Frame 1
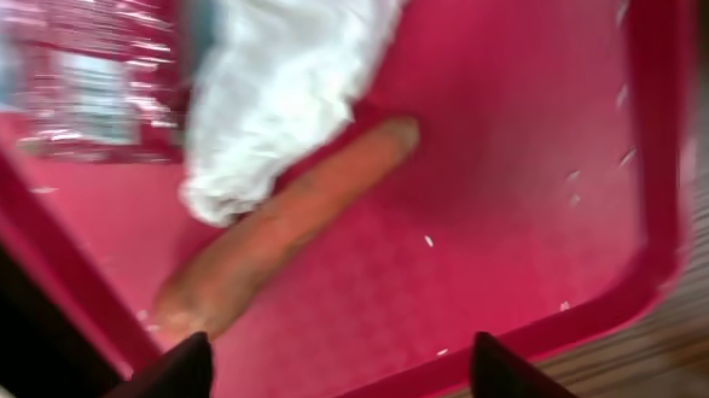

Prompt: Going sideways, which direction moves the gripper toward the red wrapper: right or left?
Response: Left.

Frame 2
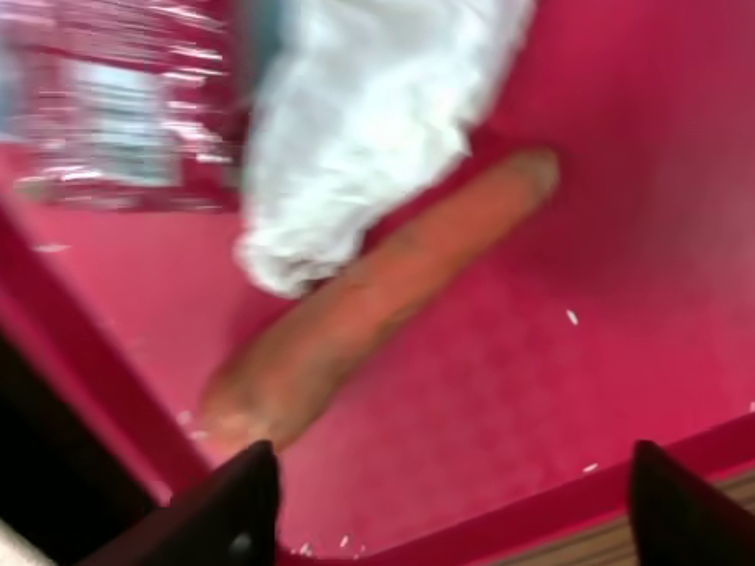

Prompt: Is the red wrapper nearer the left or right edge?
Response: Left.

